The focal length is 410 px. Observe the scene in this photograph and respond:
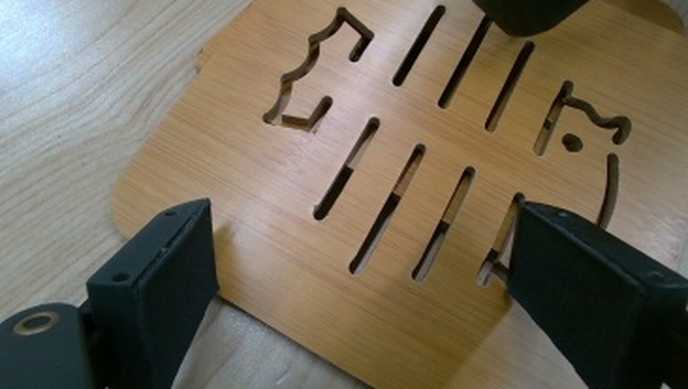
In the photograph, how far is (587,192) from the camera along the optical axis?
0.116 m

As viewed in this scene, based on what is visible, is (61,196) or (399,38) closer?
(61,196)

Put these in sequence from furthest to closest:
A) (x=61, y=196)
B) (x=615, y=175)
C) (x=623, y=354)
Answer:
(x=615, y=175) → (x=61, y=196) → (x=623, y=354)

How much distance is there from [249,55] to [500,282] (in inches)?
4.03

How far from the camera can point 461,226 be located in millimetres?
115

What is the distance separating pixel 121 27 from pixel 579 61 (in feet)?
0.532

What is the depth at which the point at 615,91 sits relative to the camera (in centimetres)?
14.6

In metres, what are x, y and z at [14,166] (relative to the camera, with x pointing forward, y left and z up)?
(0.112, 0.094, 0.008)

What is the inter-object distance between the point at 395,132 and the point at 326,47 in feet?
0.127

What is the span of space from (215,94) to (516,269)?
0.319 ft

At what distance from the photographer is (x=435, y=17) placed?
15.3 centimetres

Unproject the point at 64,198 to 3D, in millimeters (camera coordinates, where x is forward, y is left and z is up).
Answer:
(110, 78, -1)

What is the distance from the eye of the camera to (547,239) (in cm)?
8.1

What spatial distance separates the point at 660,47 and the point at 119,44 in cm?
19.5

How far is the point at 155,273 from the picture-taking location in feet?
0.210

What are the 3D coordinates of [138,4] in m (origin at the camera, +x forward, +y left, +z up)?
(0.144, 0.074, 0.068)

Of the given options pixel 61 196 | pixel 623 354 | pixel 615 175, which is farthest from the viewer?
pixel 615 175

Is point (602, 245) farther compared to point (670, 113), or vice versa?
point (670, 113)

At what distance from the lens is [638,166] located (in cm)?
13.4

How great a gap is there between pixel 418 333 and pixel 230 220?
0.188 feet

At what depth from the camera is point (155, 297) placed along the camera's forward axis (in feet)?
0.210

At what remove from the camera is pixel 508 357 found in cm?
10.7

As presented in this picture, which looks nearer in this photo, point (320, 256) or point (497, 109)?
point (320, 256)
